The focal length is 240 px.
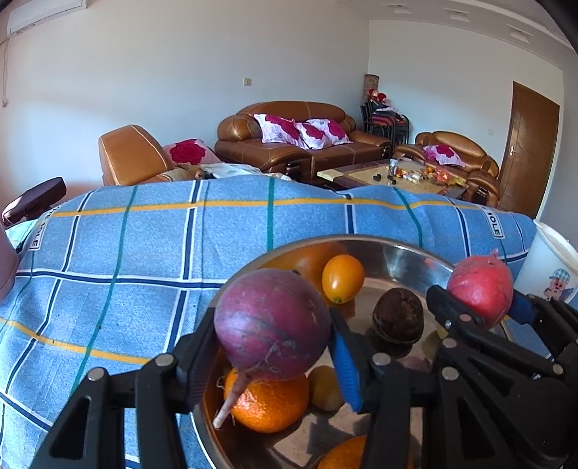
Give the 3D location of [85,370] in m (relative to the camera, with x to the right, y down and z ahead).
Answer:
(-0.156, 0.102, 0.114)

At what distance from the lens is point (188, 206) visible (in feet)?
0.751

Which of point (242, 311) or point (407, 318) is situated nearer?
point (242, 311)

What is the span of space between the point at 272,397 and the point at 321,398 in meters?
0.032

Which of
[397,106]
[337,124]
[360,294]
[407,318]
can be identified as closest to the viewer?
[407,318]

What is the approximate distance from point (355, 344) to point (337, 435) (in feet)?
0.261

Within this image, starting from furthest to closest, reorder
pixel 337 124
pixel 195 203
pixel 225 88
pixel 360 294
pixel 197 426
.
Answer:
pixel 337 124
pixel 225 88
pixel 195 203
pixel 360 294
pixel 197 426

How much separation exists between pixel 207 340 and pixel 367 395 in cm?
6.2

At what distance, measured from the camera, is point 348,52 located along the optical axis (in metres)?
3.073

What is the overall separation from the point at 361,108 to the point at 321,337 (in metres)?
4.274

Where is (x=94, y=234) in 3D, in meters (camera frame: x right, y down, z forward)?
(-0.214, -0.004, 0.206)

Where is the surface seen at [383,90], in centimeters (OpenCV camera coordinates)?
(170.5, -257.7, 352.7)

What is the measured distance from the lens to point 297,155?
2.002m

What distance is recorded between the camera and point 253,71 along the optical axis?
7.540 ft

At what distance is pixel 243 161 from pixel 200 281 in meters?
1.990

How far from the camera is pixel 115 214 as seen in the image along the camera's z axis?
0.711 ft

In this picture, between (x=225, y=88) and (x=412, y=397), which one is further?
(x=225, y=88)

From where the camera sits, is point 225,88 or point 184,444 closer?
point 184,444

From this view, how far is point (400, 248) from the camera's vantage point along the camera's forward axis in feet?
0.690

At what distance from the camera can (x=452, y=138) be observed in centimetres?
275.8

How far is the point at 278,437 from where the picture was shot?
0.104 m

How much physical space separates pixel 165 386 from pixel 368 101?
13.847 feet

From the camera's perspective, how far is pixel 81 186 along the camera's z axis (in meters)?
1.582
